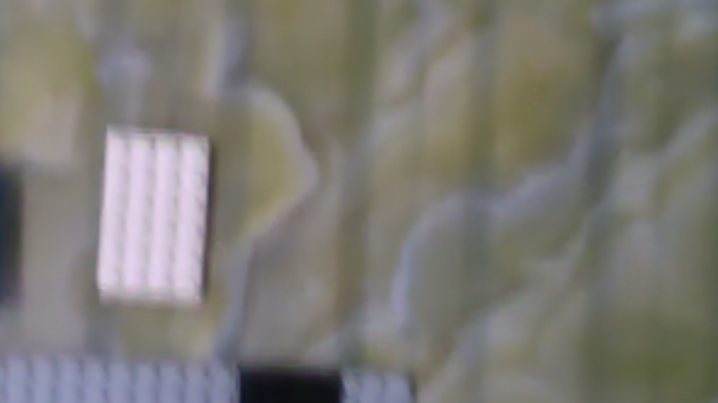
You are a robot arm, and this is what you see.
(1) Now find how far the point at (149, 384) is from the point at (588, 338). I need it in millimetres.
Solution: 142 millimetres
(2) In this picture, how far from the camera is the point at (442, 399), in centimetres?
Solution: 35.7 centimetres
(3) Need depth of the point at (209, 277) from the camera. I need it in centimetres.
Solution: 34.4 centimetres
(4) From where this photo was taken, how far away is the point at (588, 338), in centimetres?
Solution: 36.5 centimetres
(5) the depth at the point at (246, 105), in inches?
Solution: 13.6 inches
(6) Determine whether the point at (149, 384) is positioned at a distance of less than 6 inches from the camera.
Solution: no
